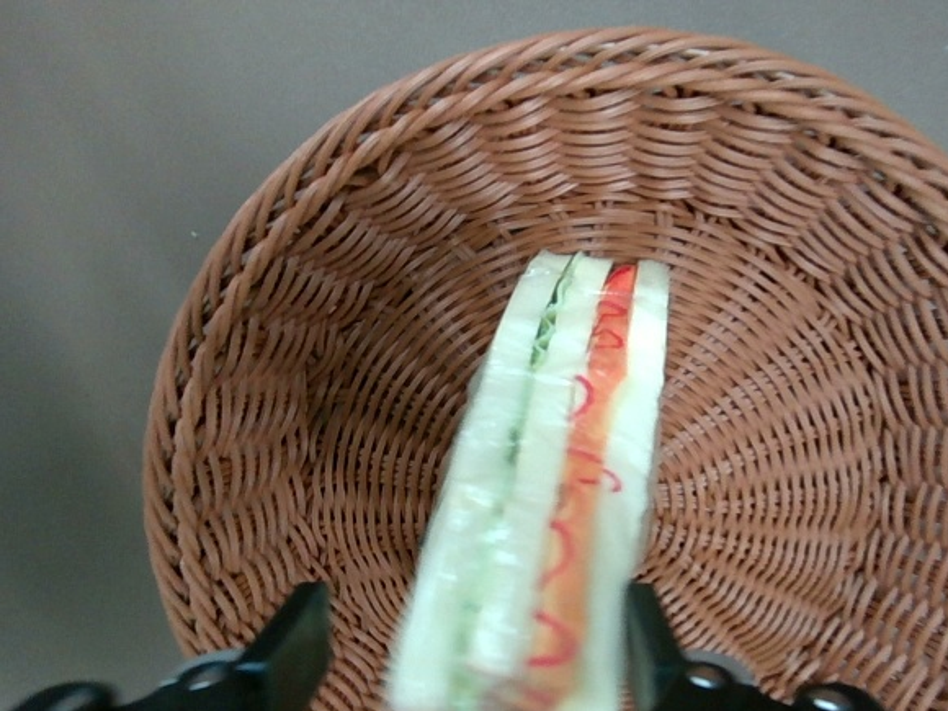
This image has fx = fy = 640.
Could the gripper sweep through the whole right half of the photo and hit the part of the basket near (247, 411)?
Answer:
No.
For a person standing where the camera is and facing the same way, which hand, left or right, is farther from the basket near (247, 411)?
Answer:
Right.
